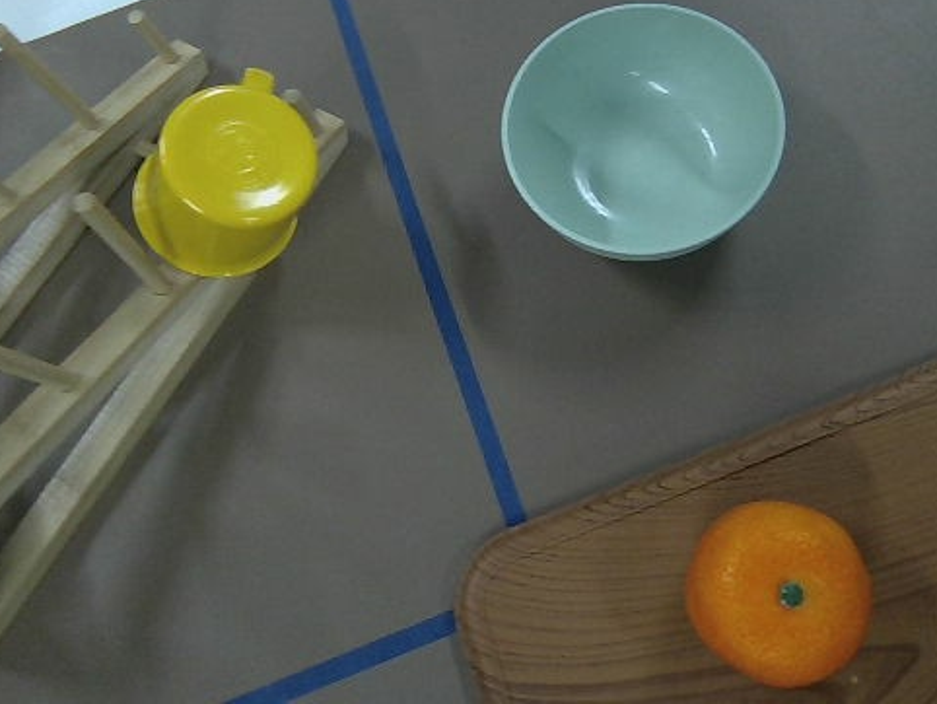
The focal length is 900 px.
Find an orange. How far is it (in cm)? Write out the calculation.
Position in the image: (776, 586)
Edges: (727, 662), (832, 522)
Apparent span = sqrt((832 - 727)^2 + (662 - 522)^2) = 175 px
Real span: about 6.7 cm
Depth = focal length * real span / apparent span = 900 * 6.7 / 175 = 34.5 cm
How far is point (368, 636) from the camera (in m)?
0.409
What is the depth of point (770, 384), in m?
0.435
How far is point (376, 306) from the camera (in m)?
0.467
